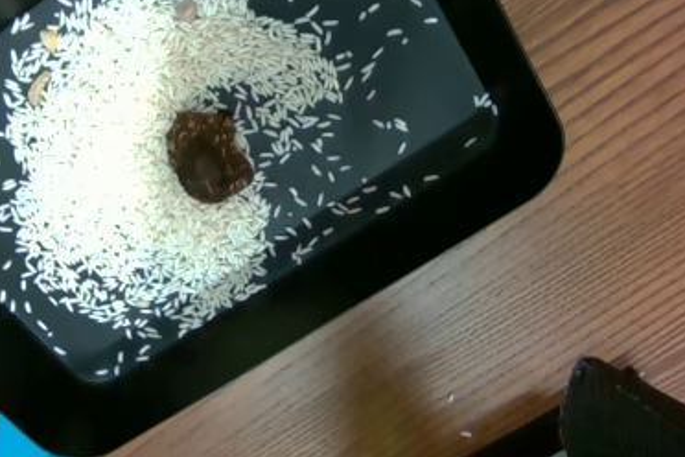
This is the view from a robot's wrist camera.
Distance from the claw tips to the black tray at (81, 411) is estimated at two hundred forty-three millimetres.
